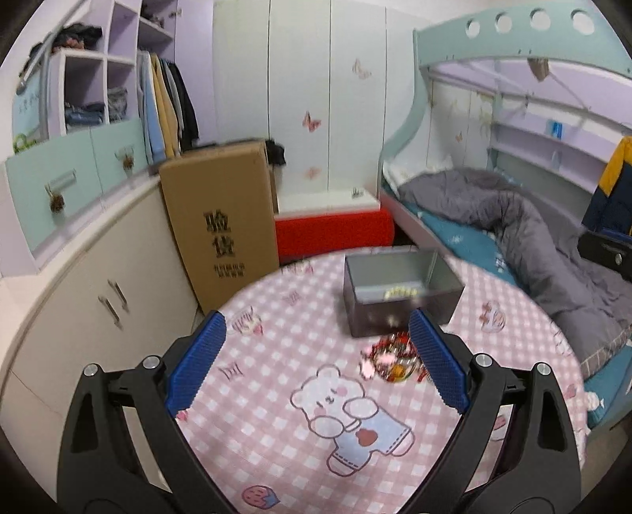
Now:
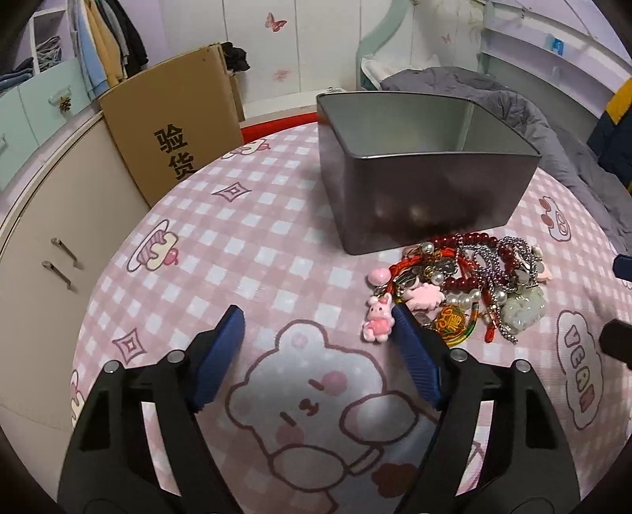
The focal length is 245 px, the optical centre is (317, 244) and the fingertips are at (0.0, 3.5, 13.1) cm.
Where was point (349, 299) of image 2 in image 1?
[352, 358]
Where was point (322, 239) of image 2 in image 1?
[341, 329]
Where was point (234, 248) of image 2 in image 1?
[296, 330]
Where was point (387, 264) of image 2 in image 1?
[371, 345]
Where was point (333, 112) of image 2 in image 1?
[355, 265]
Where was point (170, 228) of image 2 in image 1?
[254, 312]
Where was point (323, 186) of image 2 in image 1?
[343, 301]
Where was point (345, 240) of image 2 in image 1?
[352, 330]
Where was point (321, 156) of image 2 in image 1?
[344, 283]
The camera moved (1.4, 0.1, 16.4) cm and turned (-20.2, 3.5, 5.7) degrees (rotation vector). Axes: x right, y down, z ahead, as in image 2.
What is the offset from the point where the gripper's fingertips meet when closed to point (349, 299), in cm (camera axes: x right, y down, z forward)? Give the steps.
Match in image 1: (352, 358)
Lens distortion: too large to triangulate
Depth by eye ≈ 12.8 cm
Right of the camera = (x − centre x) × depth ÷ focal length = (349 − 317) × 12.8 ÷ 245 = 1.7 cm
Down from the camera = (y − centre y) × depth ÷ focal length = (299 − 244) × 12.8 ÷ 245 = 2.9 cm
From the fingertips = (right, down, depth) − fingertips = (1.7, 2.9, 12.8) − (0.0, 3.5, 13.1) = (1.7, -0.6, -0.3) cm
Is that point where the fingertips would close? yes
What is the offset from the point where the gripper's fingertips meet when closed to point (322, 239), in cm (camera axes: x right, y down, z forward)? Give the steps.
Match in image 1: (341, 329)
Lens distortion: small
Corrected for the turn = (341, 329) rotated by (20.2, -3.5, -5.7) degrees = (329, 238)
Parallax in x = 329 − 322 = 7 px, too small to triangulate
Depth by eye ≈ 15.5 cm
Right of the camera = (x − centre x) × depth ÷ focal length = (322 − 317) × 15.5 ÷ 245 = 0.3 cm
Down from the camera = (y − centre y) × depth ÷ focal length = (239 − 244) × 15.5 ÷ 245 = -0.3 cm
From the fingertips = (right, down, depth) − fingertips = (0.3, -0.3, 15.5) − (0.0, 3.5, 13.1) = (0.3, -3.8, 2.4) cm
Is that point where the fingertips would close? no
